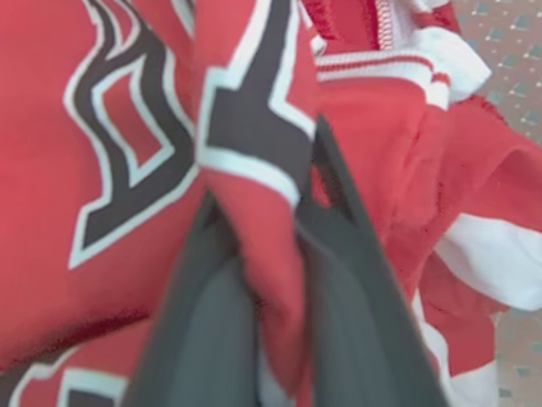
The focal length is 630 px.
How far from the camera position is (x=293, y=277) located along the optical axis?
0.07 meters

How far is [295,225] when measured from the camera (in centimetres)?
7.5

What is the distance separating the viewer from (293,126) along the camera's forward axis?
7.7cm

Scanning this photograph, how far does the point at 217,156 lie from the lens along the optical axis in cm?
7.3

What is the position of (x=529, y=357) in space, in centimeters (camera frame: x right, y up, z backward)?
(10.1, -5.9, -25.4)

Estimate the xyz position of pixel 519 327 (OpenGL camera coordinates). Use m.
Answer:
(0.101, -0.049, -0.262)

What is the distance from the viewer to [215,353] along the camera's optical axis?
0.07 meters

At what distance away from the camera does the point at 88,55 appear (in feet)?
0.39

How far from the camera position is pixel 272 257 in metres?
0.07

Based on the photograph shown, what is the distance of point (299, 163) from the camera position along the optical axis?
0.253ft

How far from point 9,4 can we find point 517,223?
0.519ft

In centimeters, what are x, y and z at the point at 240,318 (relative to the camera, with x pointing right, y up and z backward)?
(-0.3, -1.2, -7.0)

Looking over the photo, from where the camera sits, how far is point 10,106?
0.411 ft
